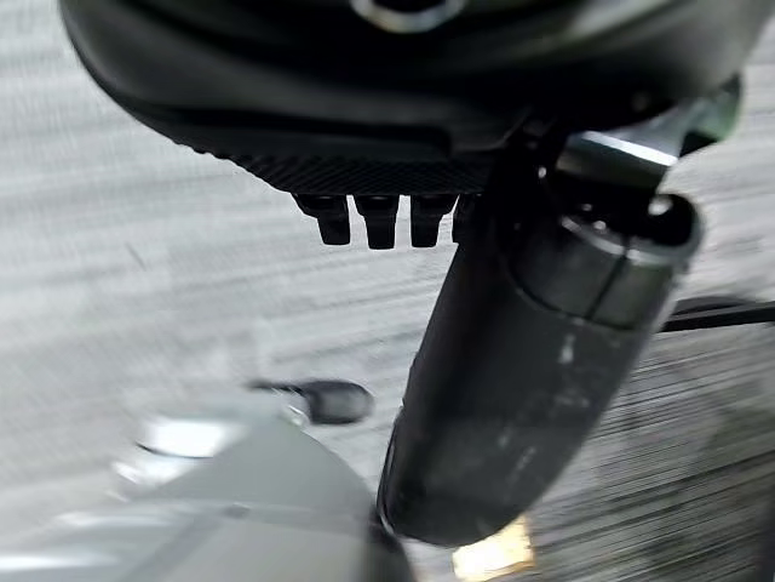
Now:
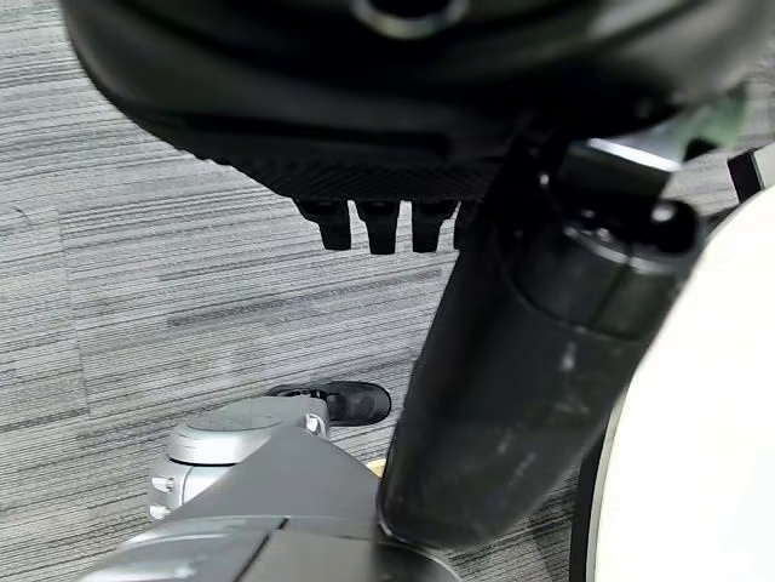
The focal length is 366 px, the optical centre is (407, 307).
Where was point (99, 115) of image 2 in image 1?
hidden
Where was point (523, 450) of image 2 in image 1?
on the gripper
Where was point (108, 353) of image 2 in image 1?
[225, 386]
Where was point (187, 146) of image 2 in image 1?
on the gripper
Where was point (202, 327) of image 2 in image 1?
[312, 362]
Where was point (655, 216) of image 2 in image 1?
on the gripper
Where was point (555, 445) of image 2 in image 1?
on the gripper
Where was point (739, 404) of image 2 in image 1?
out of view
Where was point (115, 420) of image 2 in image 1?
hidden
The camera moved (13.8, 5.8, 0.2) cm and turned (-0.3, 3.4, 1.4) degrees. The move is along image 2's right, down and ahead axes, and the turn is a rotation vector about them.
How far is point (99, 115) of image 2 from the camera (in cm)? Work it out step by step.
In image 1: hidden, so can't triangulate
Depth by eye ≈ 59.4 cm
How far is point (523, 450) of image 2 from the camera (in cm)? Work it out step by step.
In image 1: it moves with the camera, so can't triangulate
Depth by eye ≈ 6.5 cm
